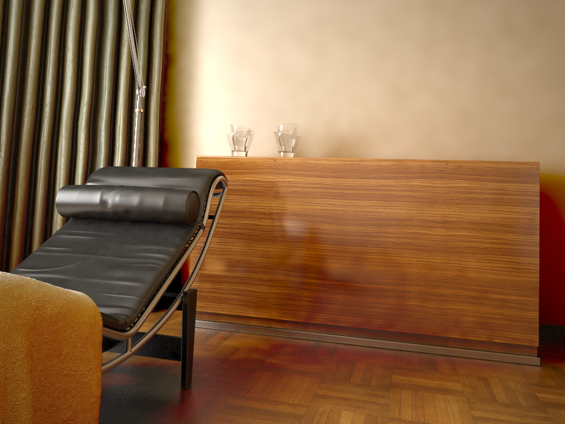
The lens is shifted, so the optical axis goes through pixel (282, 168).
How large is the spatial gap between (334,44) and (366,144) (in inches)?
24.8

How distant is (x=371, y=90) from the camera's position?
112 inches

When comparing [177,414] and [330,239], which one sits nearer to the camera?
[177,414]

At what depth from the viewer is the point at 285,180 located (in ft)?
8.11

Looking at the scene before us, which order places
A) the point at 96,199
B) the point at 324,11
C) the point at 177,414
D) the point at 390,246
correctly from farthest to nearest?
1. the point at 324,11
2. the point at 390,246
3. the point at 96,199
4. the point at 177,414

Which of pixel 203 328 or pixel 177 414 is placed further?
pixel 203 328

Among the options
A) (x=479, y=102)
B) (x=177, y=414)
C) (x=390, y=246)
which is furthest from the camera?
(x=479, y=102)

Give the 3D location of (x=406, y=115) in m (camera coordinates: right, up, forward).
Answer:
(0.71, 0.30, 2.78)

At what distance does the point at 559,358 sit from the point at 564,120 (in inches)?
47.2

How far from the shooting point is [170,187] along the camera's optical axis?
77.1 inches

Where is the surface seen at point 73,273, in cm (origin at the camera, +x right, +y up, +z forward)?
(-71, -36, 165)

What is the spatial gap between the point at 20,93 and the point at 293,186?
156 centimetres

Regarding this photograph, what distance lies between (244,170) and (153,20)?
46.2 inches

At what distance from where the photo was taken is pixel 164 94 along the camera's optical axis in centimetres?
317

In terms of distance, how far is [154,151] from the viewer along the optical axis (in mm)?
2892

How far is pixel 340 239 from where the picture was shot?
2.38 metres

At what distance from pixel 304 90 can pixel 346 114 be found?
30 centimetres

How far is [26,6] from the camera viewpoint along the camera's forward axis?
2.67 m

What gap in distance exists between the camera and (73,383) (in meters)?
1.11

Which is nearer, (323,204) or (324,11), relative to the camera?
(323,204)

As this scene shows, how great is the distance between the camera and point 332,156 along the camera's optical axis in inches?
113

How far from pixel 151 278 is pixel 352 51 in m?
1.88

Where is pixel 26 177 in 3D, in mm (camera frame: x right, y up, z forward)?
(-1366, -50, 2604)
